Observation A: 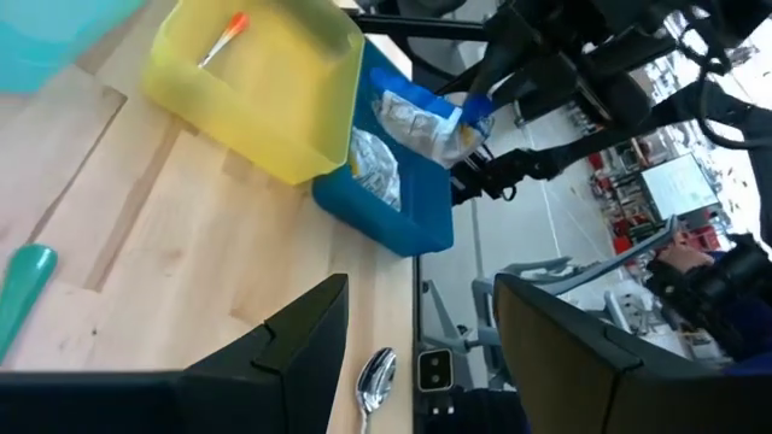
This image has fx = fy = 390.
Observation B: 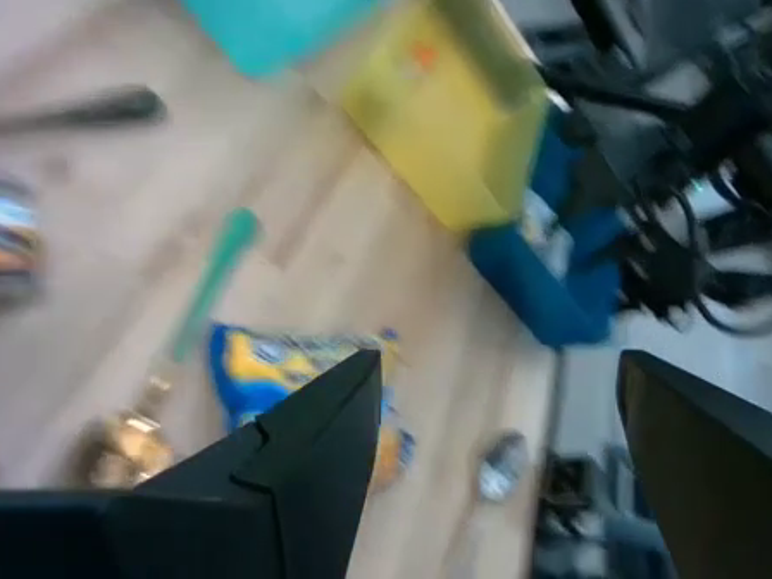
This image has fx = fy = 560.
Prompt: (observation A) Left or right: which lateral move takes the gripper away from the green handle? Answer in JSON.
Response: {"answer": "right"}

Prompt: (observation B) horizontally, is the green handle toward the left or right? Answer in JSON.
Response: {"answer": "left"}

